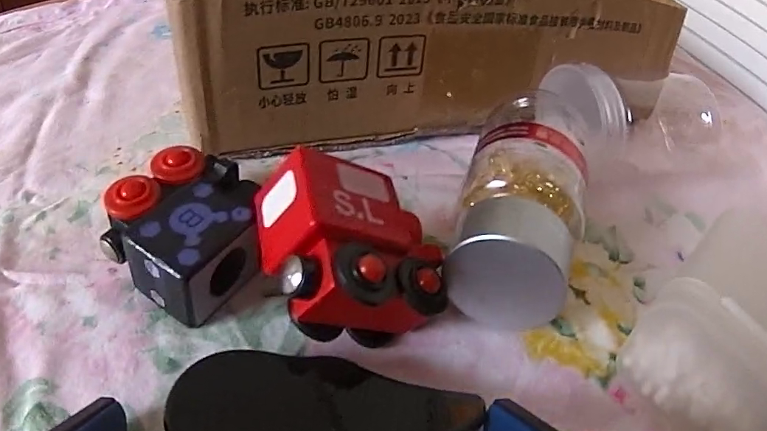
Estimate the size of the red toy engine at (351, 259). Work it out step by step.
True size ≈ 6.1 cm
Endpoints: (289, 155), (396, 335)
Size in the image = √((396 − 289)² + (335 − 155)²) = 209 px
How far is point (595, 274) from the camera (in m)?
0.19
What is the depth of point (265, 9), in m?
0.18
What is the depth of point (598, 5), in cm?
19.9
